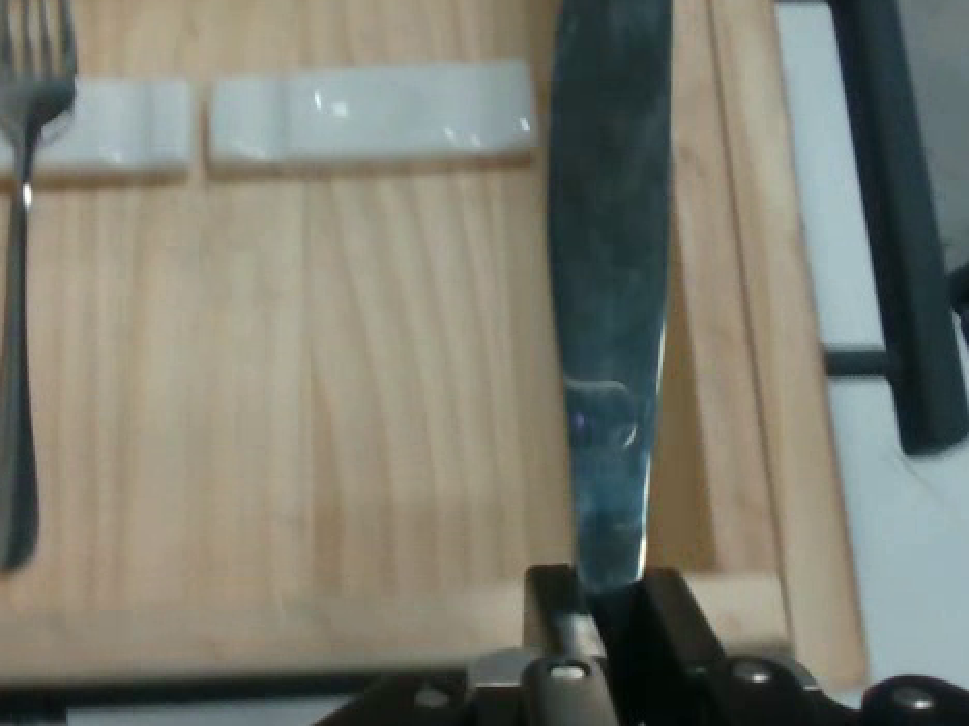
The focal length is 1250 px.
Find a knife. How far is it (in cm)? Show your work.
Position in the image: (611, 127)
Endpoints: (550, 260), (668, 262)
Apparent size = √((668 − 550)² + (262 − 260)²) = 118 px
Real size ≈ 1.6 cm
Depth = focal length × real size / apparent size = 1250 × 1.6 / 118 = 16.9 cm
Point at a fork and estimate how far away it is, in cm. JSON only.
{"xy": [36, 75], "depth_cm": 44.3}
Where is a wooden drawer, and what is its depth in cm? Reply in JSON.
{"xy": [299, 402], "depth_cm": 41.8}
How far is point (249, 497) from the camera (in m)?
0.409
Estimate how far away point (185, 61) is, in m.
0.457
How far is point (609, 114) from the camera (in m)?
0.174
